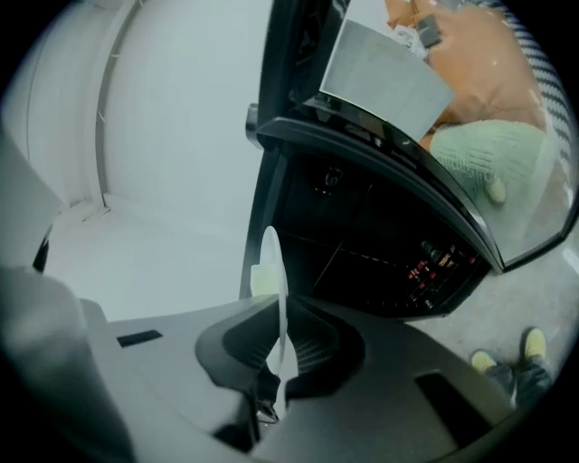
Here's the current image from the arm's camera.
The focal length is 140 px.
delta depth point x=217, y=246 vs point x=241, y=184? Roughly is fine. 17 cm
How far does point x=241, y=197 lie from the point of view of this shot? Roughly is fine. 70 cm
Verify: point x=204, y=235 has smaller depth from the camera than point x=198, y=192. (yes/no) no
Say the depth of point x=163, y=194. Roughly is fine. 69 cm
Depth reading at point x=225, y=240? Roughly is fine. 82 cm
How far off is point x=225, y=240 from point x=241, y=184? Roughly is fine. 37 cm
